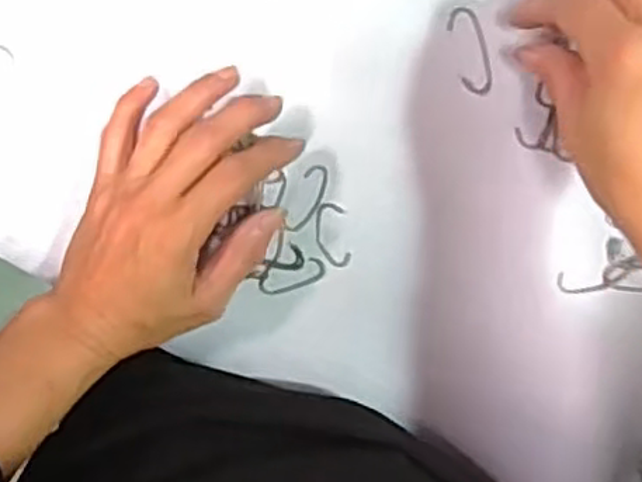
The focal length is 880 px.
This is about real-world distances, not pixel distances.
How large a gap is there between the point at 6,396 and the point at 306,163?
0.184m

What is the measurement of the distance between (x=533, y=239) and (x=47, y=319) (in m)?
0.240

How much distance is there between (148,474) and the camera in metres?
0.373

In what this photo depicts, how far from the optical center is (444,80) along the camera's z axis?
44.2 cm

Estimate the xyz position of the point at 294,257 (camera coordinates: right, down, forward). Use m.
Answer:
(-0.015, 0.008, 0.450)

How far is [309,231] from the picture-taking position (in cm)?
44.9

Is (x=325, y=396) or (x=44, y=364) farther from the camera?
(x=325, y=396)

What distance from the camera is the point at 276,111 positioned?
418mm

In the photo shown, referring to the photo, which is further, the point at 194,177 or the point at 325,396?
the point at 325,396

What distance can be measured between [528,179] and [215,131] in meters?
0.157

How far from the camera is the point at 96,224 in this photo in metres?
0.405

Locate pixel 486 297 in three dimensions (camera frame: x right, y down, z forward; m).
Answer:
(0.080, 0.027, 0.459)

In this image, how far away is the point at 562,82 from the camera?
0.387 m

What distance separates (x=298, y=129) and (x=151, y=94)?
0.076 m

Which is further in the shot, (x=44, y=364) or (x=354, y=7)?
(x=354, y=7)

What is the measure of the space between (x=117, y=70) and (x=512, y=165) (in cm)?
20.1

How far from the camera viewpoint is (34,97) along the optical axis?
43.7cm

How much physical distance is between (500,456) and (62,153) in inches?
10.65

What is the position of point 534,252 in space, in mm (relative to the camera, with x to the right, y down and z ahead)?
(102, 5, 457)

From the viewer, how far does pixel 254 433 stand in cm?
41.4

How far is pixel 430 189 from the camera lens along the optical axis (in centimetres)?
45.0
